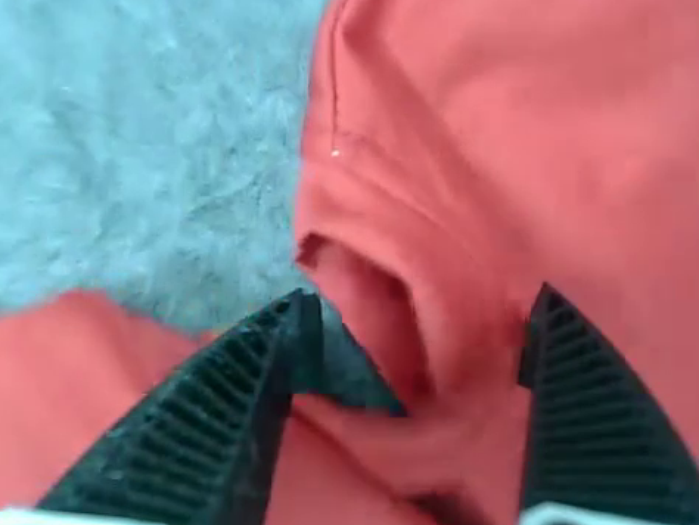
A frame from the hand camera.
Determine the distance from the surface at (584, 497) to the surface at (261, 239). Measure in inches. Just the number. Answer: 4
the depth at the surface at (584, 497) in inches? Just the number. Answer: 3
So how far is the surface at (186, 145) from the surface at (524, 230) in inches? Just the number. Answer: 3
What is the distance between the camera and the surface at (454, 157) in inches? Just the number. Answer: 6
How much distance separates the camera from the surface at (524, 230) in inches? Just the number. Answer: 6
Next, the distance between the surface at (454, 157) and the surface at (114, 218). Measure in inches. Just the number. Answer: 3
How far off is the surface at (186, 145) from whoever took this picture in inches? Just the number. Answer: 6
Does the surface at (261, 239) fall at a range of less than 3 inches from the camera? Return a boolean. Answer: false
